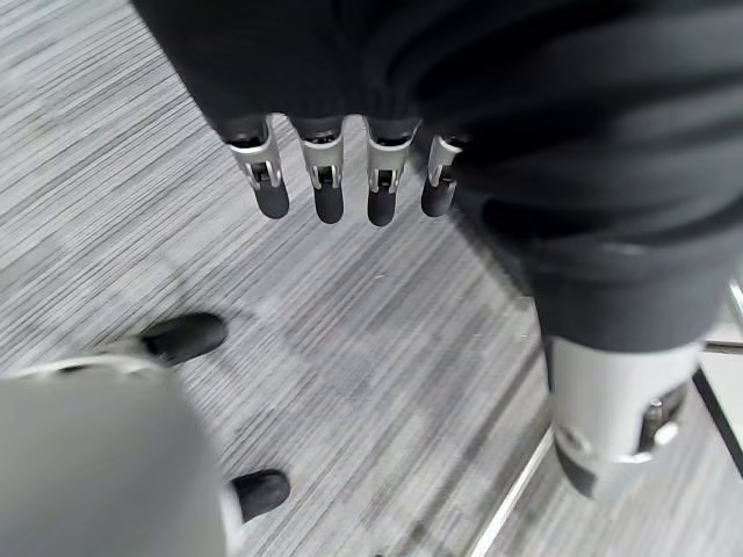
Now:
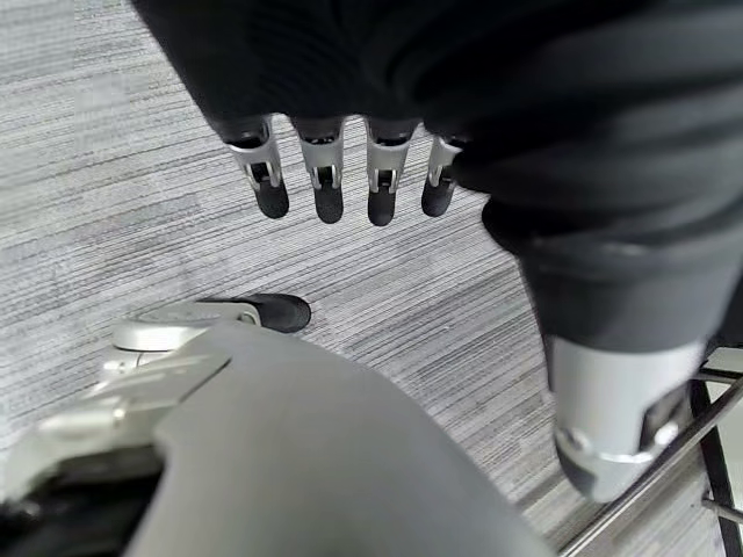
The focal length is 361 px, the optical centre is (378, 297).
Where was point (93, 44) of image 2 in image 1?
out of view
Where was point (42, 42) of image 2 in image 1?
out of view
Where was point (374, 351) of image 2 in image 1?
[317, 325]
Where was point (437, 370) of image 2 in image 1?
[385, 320]
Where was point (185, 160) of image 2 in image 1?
[26, 207]
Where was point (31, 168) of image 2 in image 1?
out of view
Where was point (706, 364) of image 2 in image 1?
hidden
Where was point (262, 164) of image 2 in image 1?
on the gripper
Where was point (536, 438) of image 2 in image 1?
[501, 343]
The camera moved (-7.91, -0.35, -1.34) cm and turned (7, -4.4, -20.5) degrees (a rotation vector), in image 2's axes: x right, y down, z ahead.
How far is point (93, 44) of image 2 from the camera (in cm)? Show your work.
Match in image 1: out of view, so can't triangulate
Estimated depth ≈ 51.1 cm
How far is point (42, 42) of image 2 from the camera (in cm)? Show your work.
Match in image 1: out of view, so can't triangulate
Estimated depth ≈ 48.9 cm
